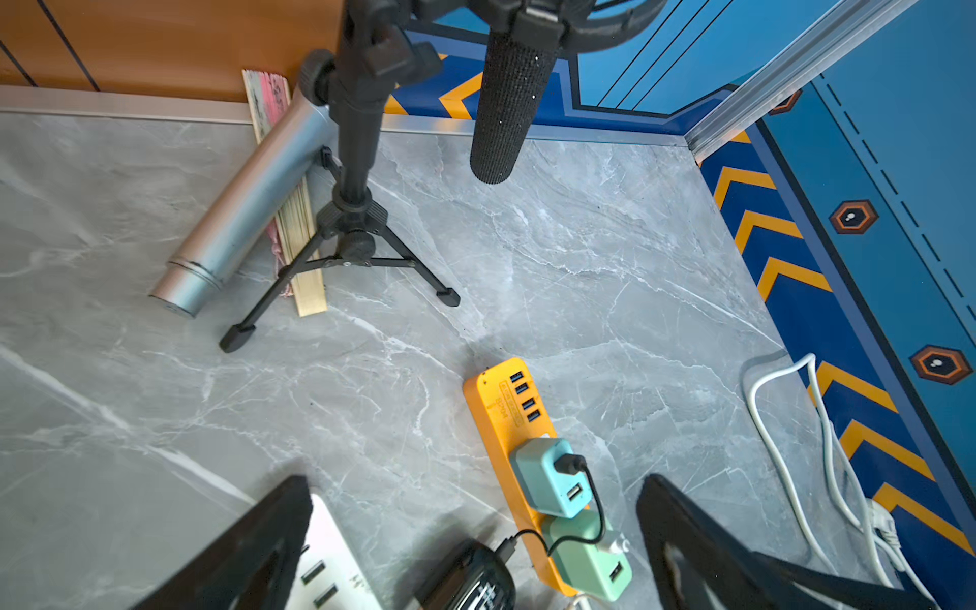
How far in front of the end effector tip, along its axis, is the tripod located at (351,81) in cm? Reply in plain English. Around 9.1 cm forward.
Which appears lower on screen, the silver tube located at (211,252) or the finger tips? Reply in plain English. The finger tips are lower in the photo.
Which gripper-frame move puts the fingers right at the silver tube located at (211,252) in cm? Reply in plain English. That's 16.5 cm to the left, 1.6 cm up and 14.0 cm forward.
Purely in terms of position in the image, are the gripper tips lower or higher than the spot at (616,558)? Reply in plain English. The gripper tips are higher in the image.
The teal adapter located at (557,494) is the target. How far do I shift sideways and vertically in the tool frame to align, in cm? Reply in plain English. The in-plane displacement from the gripper axis to the teal adapter located at (557,494) amounts to 5.0 cm to the right and 11.1 cm down.
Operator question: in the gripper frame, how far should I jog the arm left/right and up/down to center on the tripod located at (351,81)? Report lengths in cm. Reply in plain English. The alignment correction needed for the tripod located at (351,81) in the end effector's frame is 4.9 cm to the left and 9.9 cm up.
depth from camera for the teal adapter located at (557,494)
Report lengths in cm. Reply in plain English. 21.5 cm or so.
